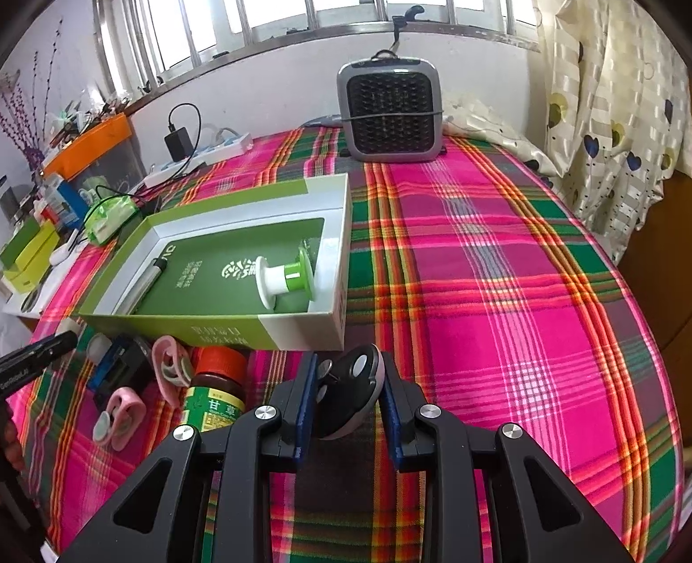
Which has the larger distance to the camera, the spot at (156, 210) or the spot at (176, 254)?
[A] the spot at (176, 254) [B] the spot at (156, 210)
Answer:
B
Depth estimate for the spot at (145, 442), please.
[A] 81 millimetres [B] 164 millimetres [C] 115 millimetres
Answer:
C
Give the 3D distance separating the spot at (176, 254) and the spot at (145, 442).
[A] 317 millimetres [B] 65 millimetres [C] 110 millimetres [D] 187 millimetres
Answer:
D
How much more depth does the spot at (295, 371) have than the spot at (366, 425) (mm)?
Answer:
26 millimetres
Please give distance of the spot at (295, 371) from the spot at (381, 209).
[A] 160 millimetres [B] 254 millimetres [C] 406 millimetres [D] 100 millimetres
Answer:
A
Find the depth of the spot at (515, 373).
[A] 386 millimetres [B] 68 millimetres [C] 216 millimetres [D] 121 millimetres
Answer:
D
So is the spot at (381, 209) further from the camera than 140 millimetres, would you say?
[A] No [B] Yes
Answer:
B
